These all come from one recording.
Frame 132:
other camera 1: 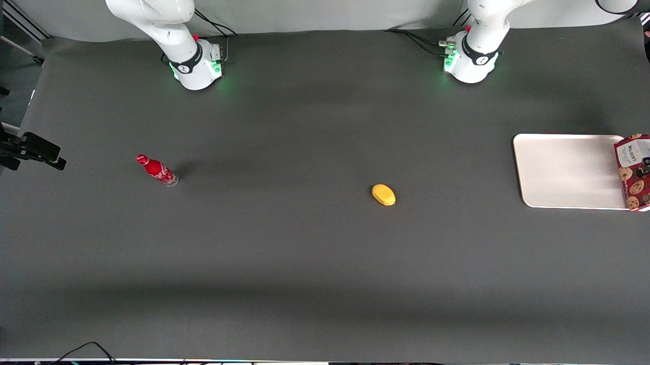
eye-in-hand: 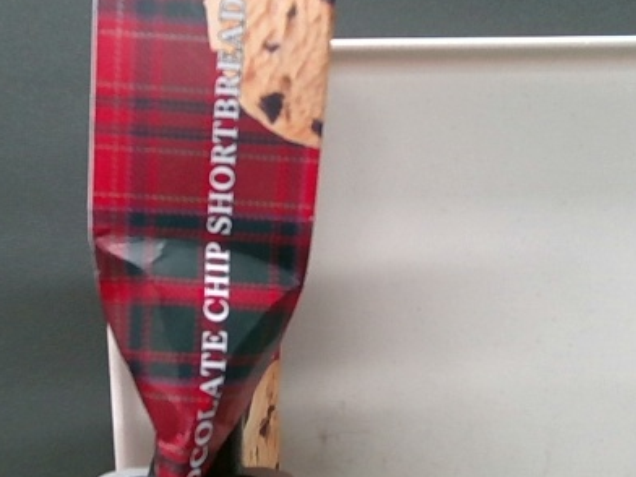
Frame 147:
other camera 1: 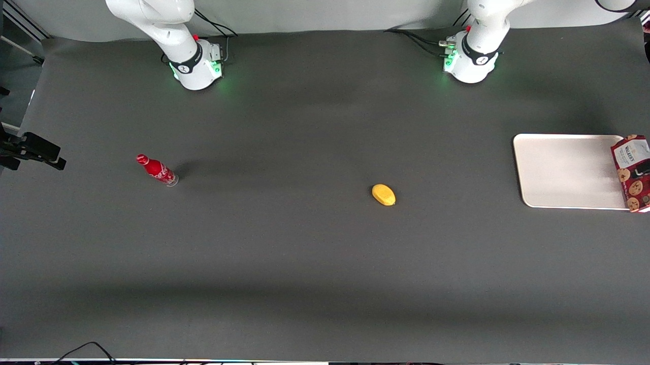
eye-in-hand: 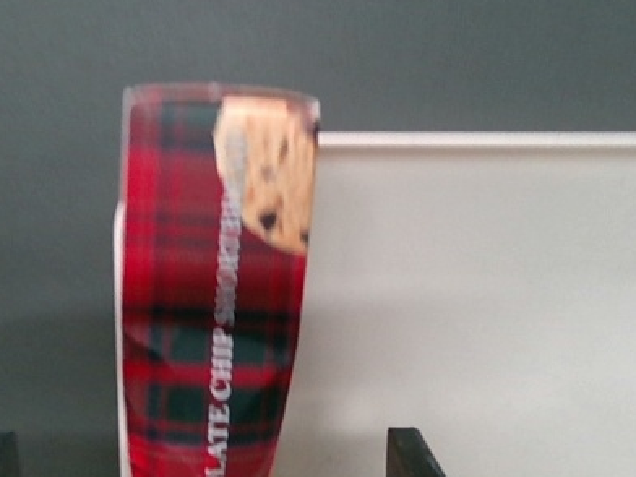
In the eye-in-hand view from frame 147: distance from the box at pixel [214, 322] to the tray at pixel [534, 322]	12.5cm
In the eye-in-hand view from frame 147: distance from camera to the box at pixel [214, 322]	11.8cm
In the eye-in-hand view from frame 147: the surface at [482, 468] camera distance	21.0cm
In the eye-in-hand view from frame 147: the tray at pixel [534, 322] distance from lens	20.7cm
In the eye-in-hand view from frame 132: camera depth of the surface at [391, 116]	18.0cm
